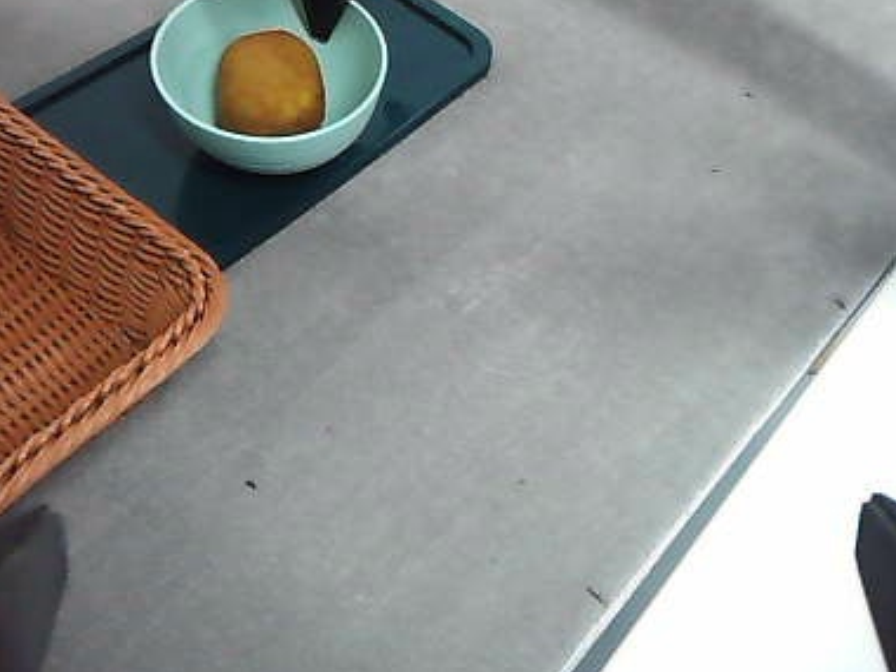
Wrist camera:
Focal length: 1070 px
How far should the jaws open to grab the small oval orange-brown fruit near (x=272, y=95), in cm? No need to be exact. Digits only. 5
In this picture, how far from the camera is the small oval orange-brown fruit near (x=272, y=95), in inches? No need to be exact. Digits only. 22
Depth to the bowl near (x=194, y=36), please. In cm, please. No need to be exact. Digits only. 59
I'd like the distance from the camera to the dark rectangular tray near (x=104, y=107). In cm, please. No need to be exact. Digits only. 60
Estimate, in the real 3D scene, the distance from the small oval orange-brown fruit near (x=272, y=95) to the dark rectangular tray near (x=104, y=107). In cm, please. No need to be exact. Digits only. 11
